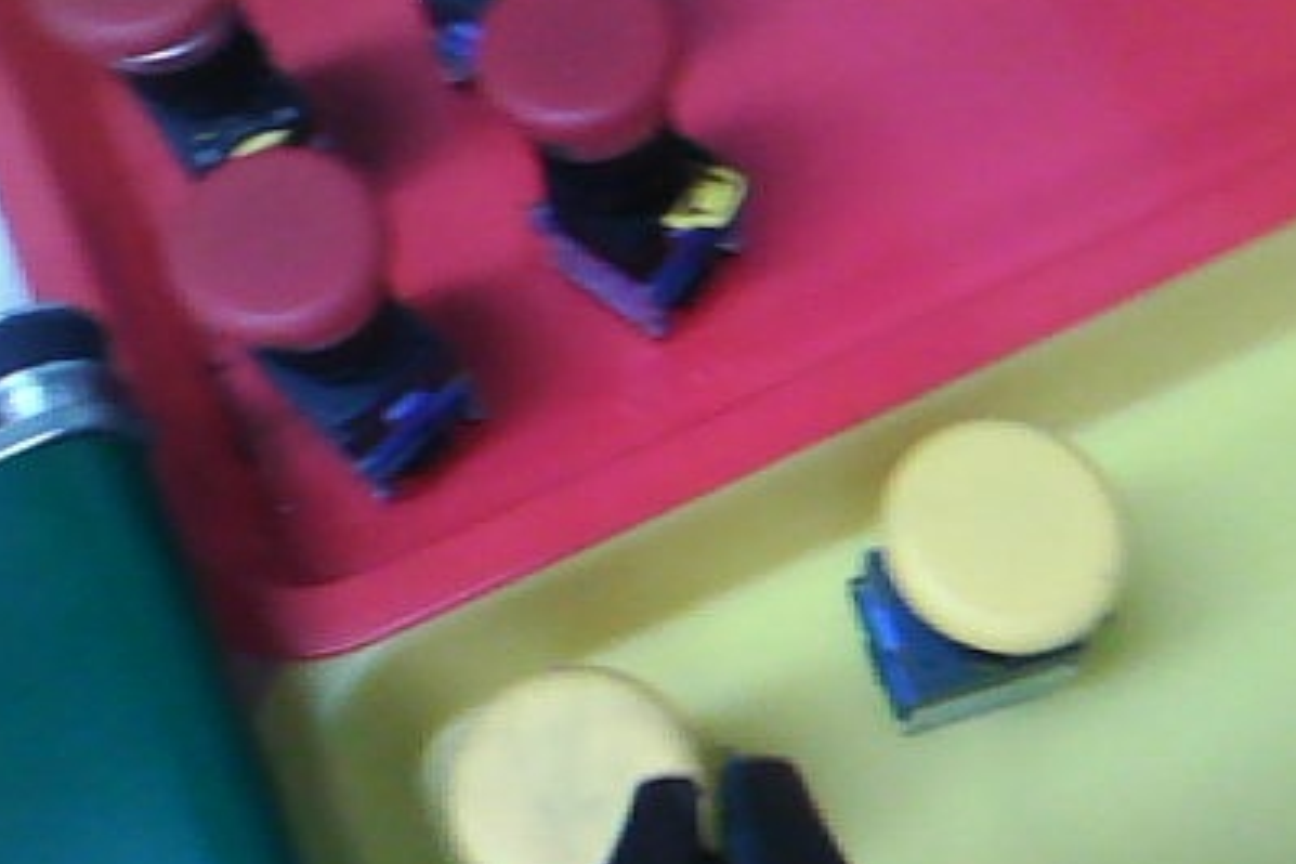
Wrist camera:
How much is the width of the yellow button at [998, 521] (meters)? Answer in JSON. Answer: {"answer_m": 0.037}
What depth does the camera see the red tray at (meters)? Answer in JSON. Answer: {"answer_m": 0.377}
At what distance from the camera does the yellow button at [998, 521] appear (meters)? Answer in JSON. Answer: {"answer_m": 0.251}
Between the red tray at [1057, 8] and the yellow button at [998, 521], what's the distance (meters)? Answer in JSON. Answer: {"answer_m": 0.175}
